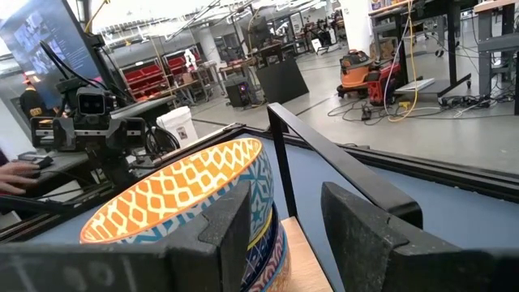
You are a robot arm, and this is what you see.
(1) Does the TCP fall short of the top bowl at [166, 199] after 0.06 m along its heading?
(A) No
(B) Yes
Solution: B
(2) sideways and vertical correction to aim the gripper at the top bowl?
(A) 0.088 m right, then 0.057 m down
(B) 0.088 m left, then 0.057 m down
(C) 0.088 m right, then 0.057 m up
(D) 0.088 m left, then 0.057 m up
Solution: B
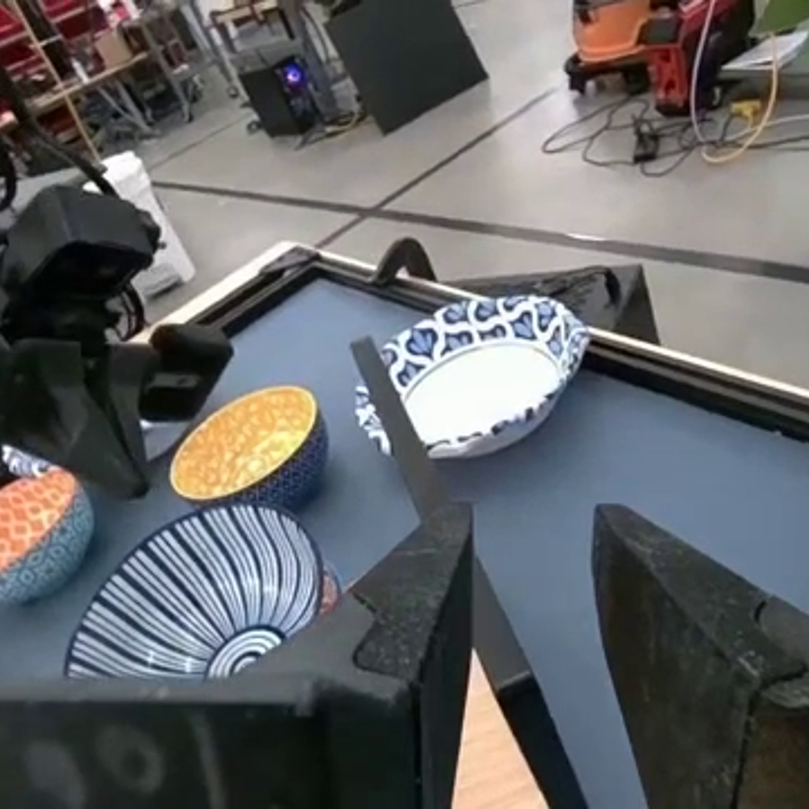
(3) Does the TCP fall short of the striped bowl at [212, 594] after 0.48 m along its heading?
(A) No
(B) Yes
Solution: A
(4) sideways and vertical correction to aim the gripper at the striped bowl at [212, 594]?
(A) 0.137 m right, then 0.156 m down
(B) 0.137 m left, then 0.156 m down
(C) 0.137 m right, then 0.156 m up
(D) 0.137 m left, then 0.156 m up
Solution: B
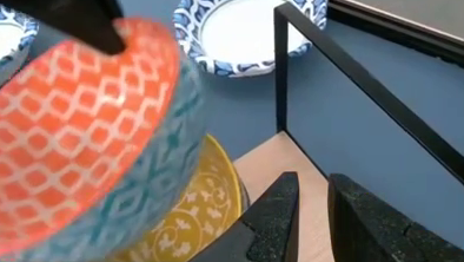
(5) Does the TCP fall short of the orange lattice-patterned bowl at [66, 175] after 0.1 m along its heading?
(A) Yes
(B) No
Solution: B
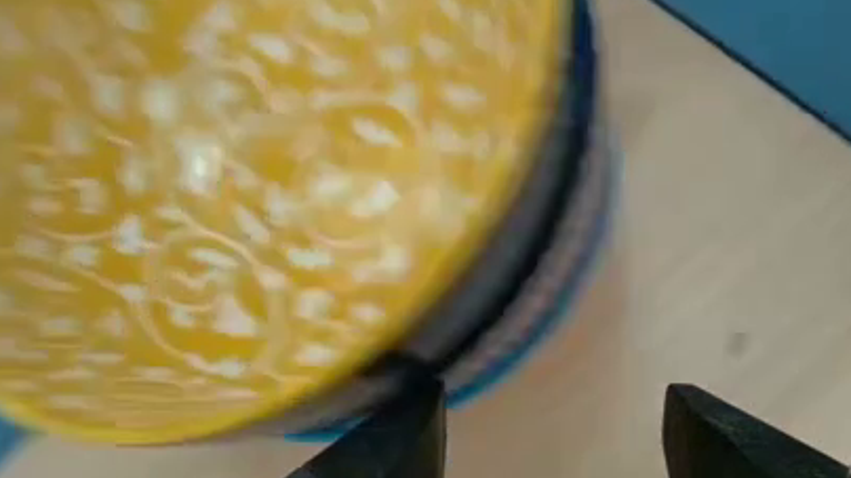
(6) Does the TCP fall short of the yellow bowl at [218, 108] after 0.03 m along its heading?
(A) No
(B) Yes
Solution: B
